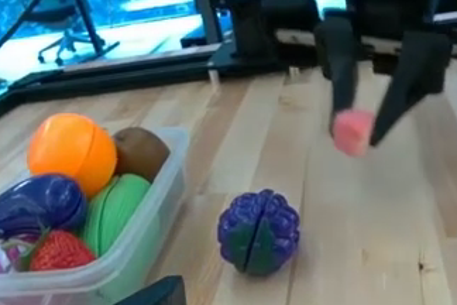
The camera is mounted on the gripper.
[request] If the photo were read like a map with north at the top, which of the orange ball or the red strawberry @ (59, 252) would be further north?
[reply] The orange ball.
[request] If the image gets a direction arrow showing which way the orange ball must move to reach the gripper, does it point left or right?
[reply] Right.
[request] Plotting raw top-origin pixel (x, y) centers on a standard y-up chart, which point sits nearer the chart's bottom, the orange ball or the red strawberry @ (59, 252)?
[reply] The orange ball.
[request] From the camera's view, which side of the gripper is the orange ball on, right or left?
[reply] Left.
